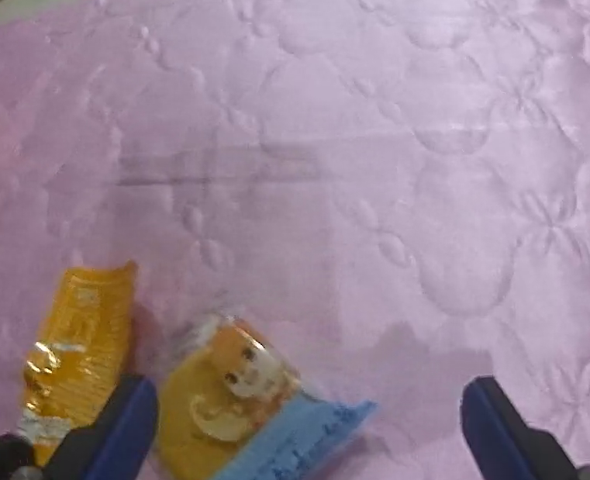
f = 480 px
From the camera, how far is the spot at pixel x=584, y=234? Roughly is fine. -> Approx. 172 millimetres.
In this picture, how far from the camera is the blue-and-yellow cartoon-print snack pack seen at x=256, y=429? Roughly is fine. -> Approx. 135 millimetres.
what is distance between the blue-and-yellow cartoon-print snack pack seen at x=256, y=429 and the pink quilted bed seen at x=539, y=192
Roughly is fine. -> Approx. 148 millimetres.
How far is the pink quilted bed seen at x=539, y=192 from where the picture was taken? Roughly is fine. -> Approx. 184 millimetres.
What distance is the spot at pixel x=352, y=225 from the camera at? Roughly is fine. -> Approx. 189 millimetres.
